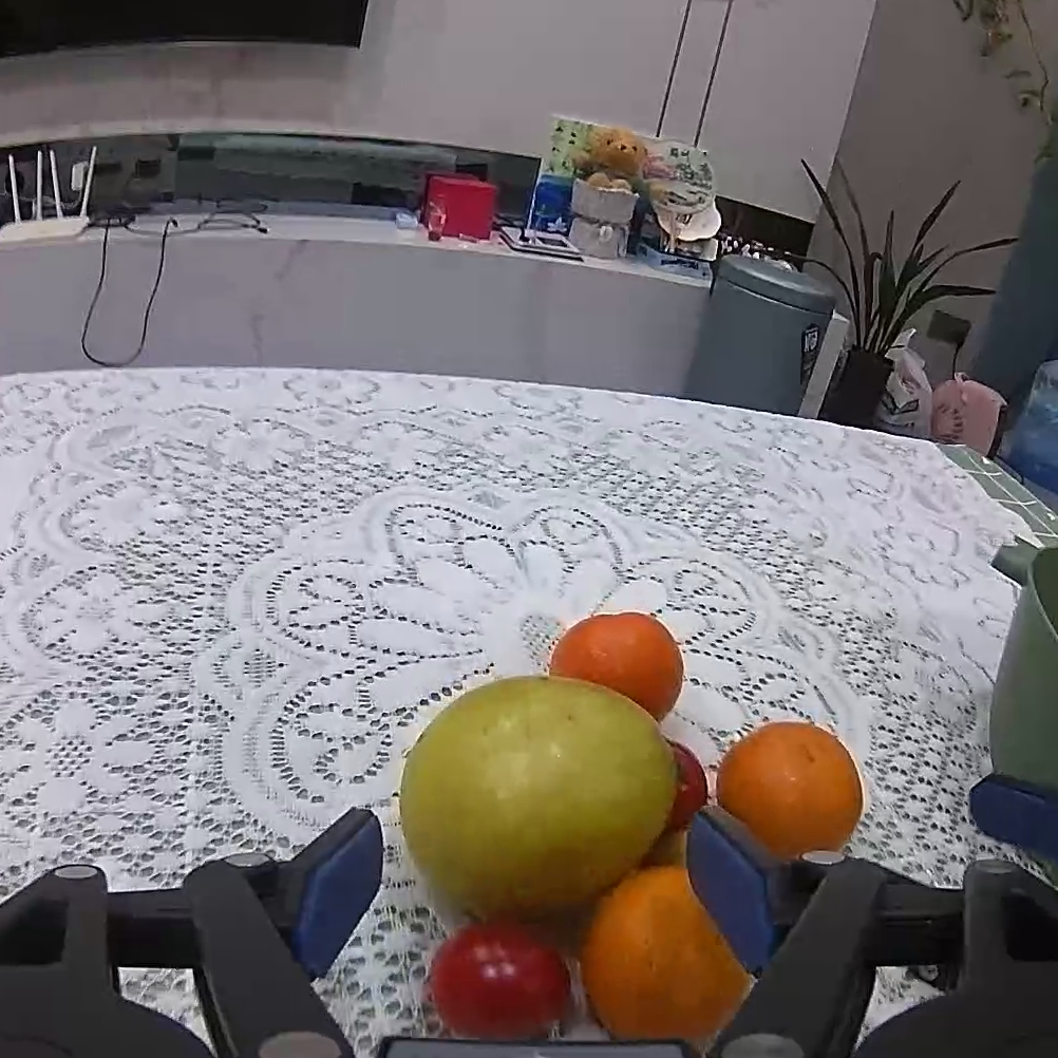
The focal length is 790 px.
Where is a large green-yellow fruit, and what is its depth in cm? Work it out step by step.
Location: (539, 787)
Edge pixels: (400, 802), (674, 788)
Size in the image = sqrt((674 - 400)^2 + (802 - 788)^2) = 274 px
Physical size ≈ 6.8 cm
Distance = focal length * physical size / size in the image = 790 * 6.8 / 274 = 19.6 cm
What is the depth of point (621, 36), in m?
1.379
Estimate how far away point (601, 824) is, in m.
0.180
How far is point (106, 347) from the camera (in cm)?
130.9
